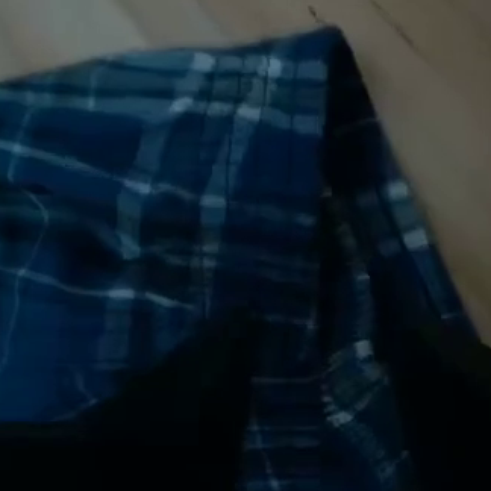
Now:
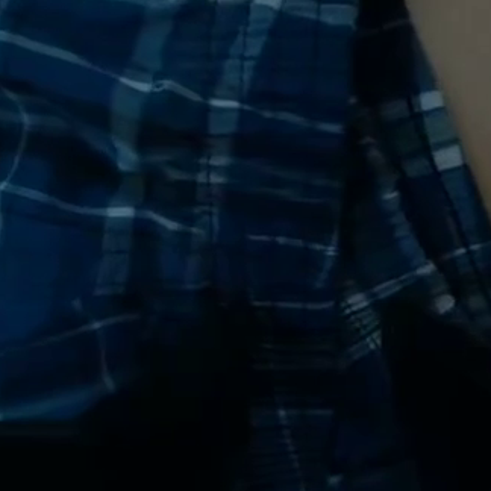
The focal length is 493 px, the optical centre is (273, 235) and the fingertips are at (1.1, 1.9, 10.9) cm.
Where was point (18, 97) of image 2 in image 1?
[38, 197]
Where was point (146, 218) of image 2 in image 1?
[145, 299]
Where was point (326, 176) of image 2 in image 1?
[304, 259]
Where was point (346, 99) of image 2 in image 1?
[319, 194]
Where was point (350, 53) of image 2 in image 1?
[319, 157]
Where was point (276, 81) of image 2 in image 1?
[257, 181]
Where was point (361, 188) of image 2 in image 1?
[336, 272]
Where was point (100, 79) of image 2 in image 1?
[107, 184]
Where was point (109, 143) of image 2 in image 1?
[115, 236]
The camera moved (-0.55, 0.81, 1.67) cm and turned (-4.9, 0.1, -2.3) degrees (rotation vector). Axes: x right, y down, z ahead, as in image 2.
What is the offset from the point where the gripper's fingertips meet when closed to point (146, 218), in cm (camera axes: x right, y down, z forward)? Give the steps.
In image 1: (145, 299)
Lens distortion: small
With the camera's turn undone = (145, 299) rotated by (4.9, -0.1, 2.3) degrees = (143, 251)
Disparity in y = 251 - 218 = 33 px
Pixels from centre = 251 - 235 = 16 px
Depth = (focal length × move down - pixels from centre × move ahead) / disparity = (493 × 0.81 - 16 × 1.67) / 33 = (399.33 - 26.72) / 33 = 372.61 / 33 = 11.3 cm
Right of the camera = (x - centre x) × depth / focal length = (146 - 273) × 11.3 / 493 = -2.9 cm
Down from the camera = (y - centre y) × depth / focal length = (218 - 235) × 11.3 / 493 = -0.4 cm
From the fingertips = (right, down, depth) - fingertips = (-2.9, -0.4, 11.3) - (1.1, 1.9, 10.9) = (-4.0, -2.3, 0.4) cm
Between the fingers? no
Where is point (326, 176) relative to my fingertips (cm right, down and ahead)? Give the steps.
In image 1: (304, 259)
Lens distortion: small
With the camera's turn undone = (304, 259) rotated by (4.9, -0.1, 2.3) degrees = (303, 218)
Disparity in y = 218 - 176 = 42 px
Pixels from centre = 218 - 235 = -17 px
Depth = (focal length × move down - pixels from centre × move ahead) / disparity = (493 × 0.81 - (-17) × 1.67) / 42 = (399.33 - (-28.39)) / 42 = 427.72 / 42 = 10.2 cm
Right of the camera = (x - centre x) × depth / focal length = (326 - 273) × 10.2 / 493 = 1.1 cm
Down from the camera = (y - centre y) × depth / focal length = (176 - 235) × 10.2 / 493 = -1.2 cm
From the fingertips = (right, down, depth) - fingertips = (1.1, -1.2, 10.2) - (1.1, 1.9, 10.9) = (0.0, -3.1, -0.7) cm
Between the fingers? no
